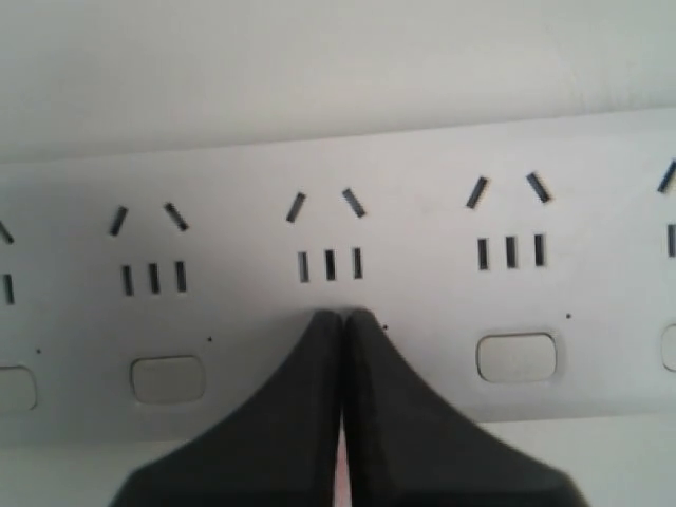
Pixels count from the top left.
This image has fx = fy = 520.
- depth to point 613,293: 11.7 centimeters
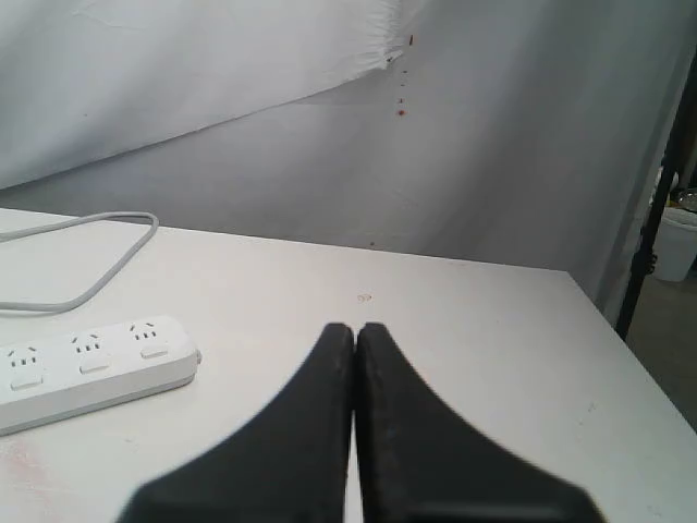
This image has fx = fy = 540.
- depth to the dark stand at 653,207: 68.6 centimeters
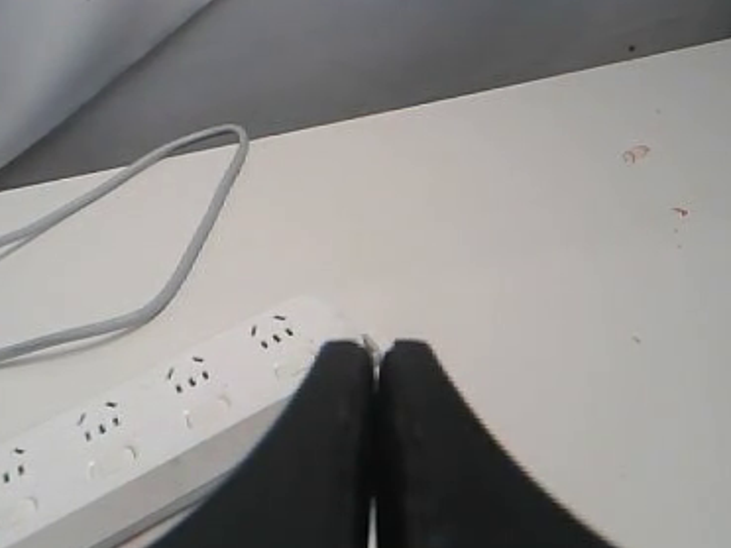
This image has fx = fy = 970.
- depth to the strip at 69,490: 40.3 centimeters
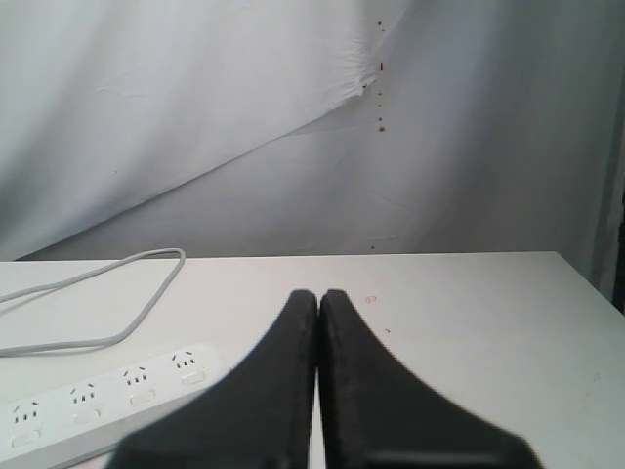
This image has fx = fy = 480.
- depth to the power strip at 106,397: 39.5 centimeters
